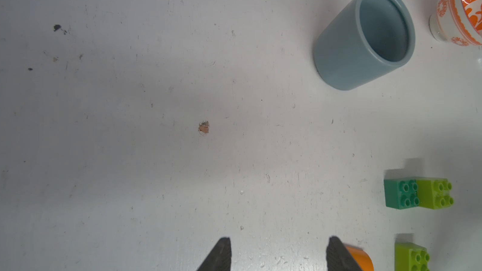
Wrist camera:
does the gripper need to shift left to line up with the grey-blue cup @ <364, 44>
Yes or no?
No.
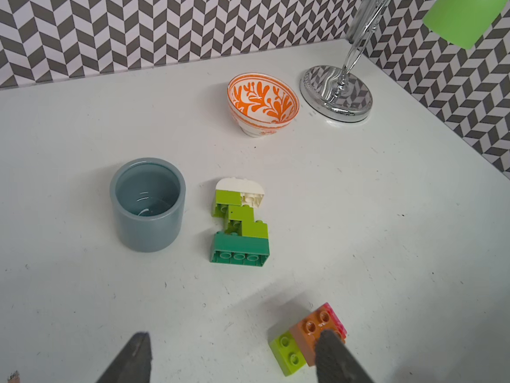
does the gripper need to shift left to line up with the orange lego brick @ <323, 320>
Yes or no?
No.
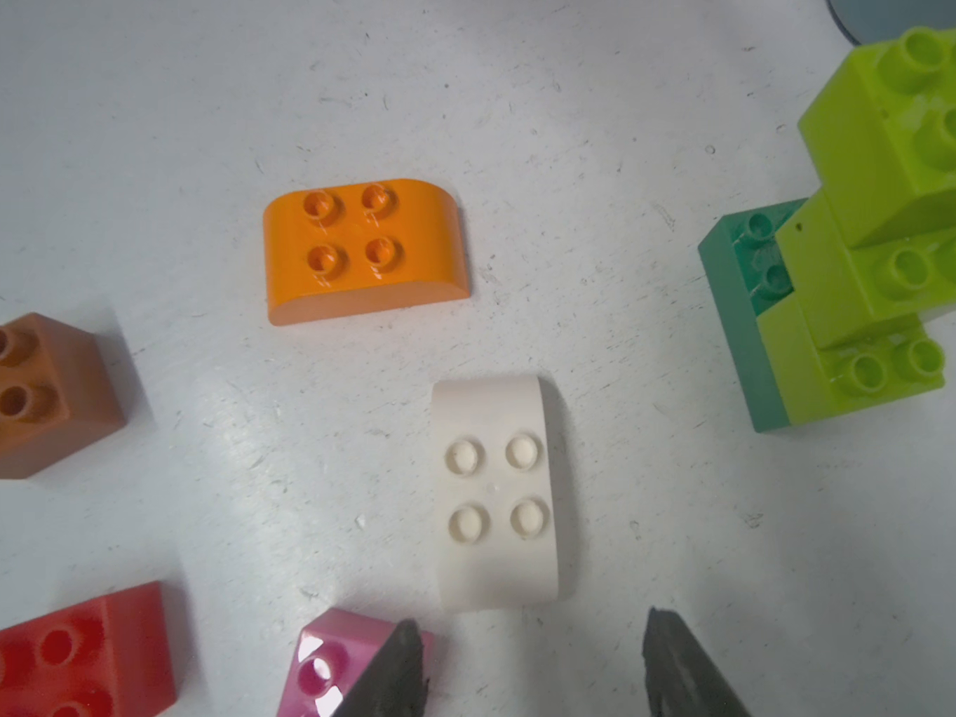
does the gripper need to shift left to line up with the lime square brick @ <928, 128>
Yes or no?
No.
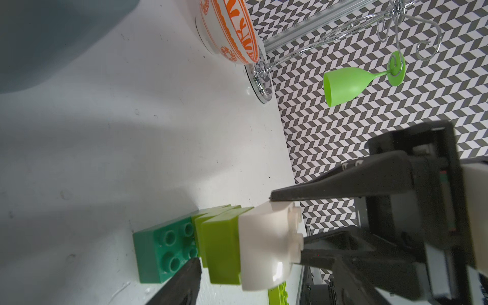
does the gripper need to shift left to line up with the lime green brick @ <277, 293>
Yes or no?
No.
